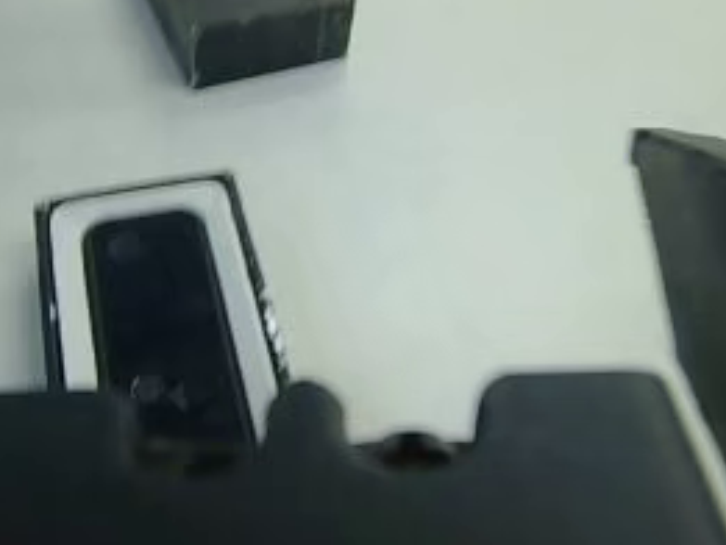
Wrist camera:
**Question:** I want to know how far the spot at pixel column 446, row 248 is from the camera. [millimetres] Return JSON.
**Answer:** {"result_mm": 227}

**Question:** Please determine how far apart the spot at pixel column 591, row 332 and the spot at pixel column 23, row 221 are. [millimetres] Return JSON.
**Answer:** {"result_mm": 151}

**Question:** Estimate the distance between the camera and the spot at pixel column 118, row 326. [millimetres] Return JSON.
**Answer:** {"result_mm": 180}

**Question:** Along the viewing direction, how far away is the spot at pixel column 591, row 332? [millimetres] Return JSON.
**Answer:** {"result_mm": 220}

**Question:** Is the spot at pixel column 23, row 221 more than 400 mm from where the picture was taken? Return JSON.
**Answer:** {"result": false}

